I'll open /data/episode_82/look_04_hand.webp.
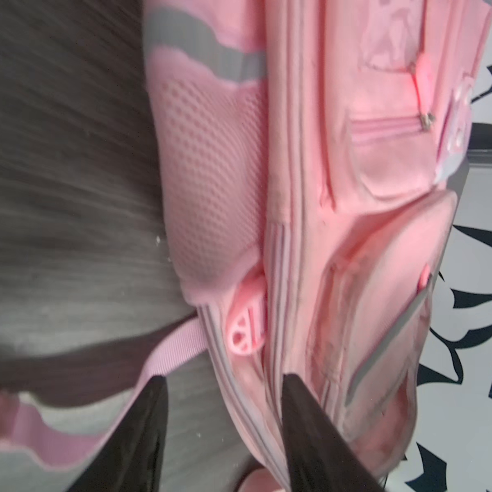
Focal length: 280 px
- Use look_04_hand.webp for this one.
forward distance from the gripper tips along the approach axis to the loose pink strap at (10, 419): 0.2 inches
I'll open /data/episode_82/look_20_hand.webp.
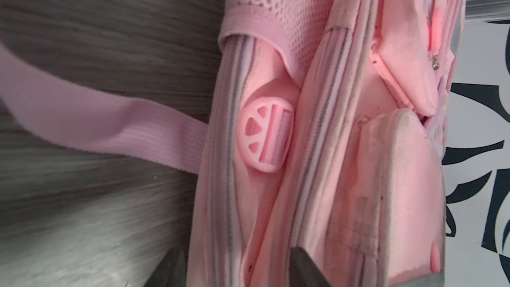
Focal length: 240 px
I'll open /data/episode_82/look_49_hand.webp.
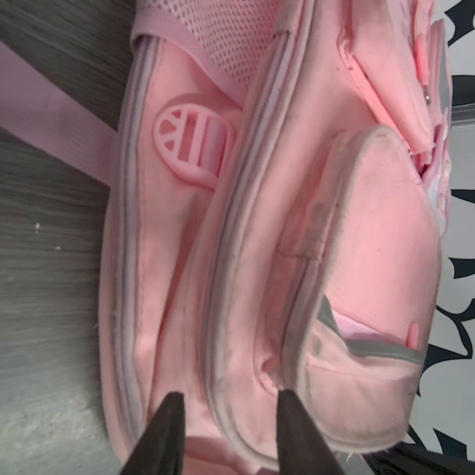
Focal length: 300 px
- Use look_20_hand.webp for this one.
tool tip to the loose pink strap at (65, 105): 3.3 inches
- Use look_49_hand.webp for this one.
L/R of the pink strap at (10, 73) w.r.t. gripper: left
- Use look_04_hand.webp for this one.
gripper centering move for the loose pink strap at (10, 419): 3.2 inches to the left / 0.8 inches down
